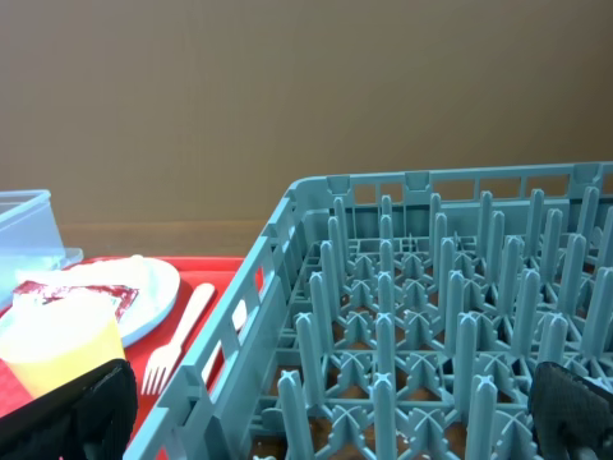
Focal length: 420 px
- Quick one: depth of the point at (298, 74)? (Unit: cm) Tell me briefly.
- The point at (298, 74) appears at a camera distance of 56.1 cm.
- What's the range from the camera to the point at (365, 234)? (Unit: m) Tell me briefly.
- The point at (365, 234) sits 0.509 m from the camera.
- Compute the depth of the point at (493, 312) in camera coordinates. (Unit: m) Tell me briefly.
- The distance from the camera to the point at (493, 312) is 0.374 m.
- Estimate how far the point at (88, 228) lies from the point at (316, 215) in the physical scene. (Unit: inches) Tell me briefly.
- The distance from the point at (316, 215) to the point at (88, 228) is 17.4 in.
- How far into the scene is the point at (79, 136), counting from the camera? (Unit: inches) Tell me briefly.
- The z-distance from the camera to the point at (79, 136) is 26.9 in.
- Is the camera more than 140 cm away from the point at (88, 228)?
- No.
